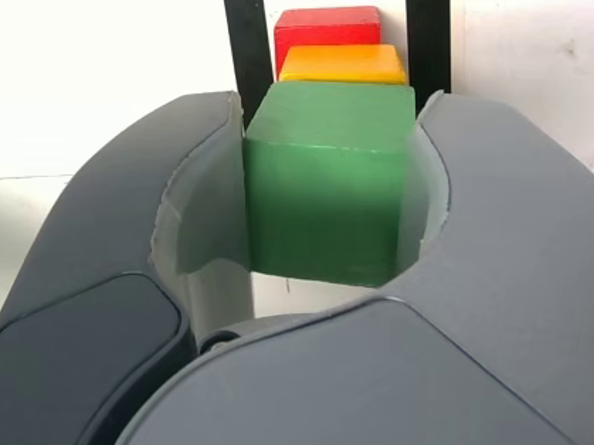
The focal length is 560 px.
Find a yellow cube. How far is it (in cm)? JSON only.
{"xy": [376, 63], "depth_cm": 17.8}
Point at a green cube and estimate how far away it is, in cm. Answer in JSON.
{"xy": [309, 172], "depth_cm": 12.1}
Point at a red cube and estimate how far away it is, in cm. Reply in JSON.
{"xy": [306, 26], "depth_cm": 21.1}
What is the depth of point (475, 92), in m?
0.24
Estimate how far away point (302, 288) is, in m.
0.30
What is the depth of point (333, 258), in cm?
12.6
